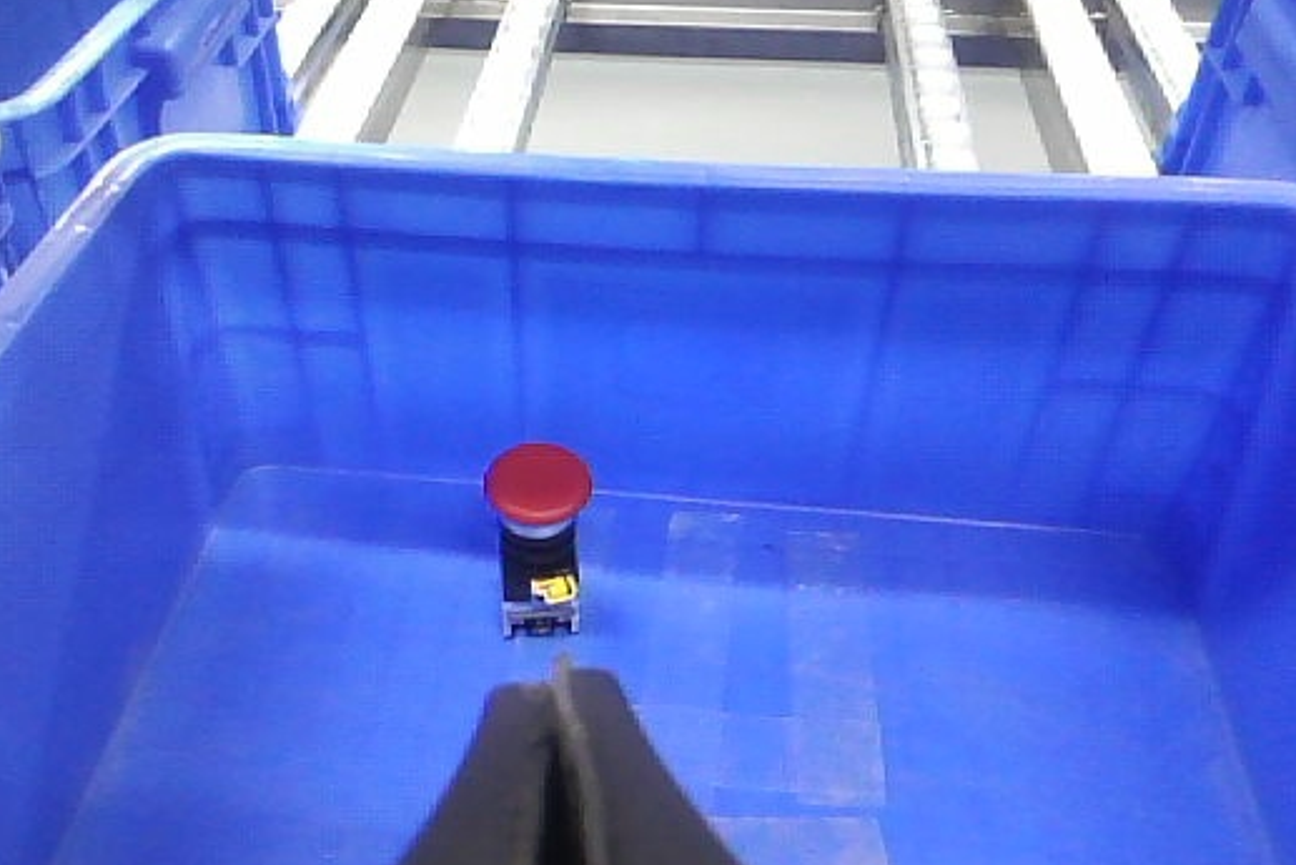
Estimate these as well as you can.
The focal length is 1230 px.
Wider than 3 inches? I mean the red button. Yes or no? no
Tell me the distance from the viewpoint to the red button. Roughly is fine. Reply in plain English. Measured from the camera, the red button is 17 inches away.
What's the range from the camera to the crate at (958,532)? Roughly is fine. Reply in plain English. From where the picture was taken, the crate at (958,532) is about 20 inches away.
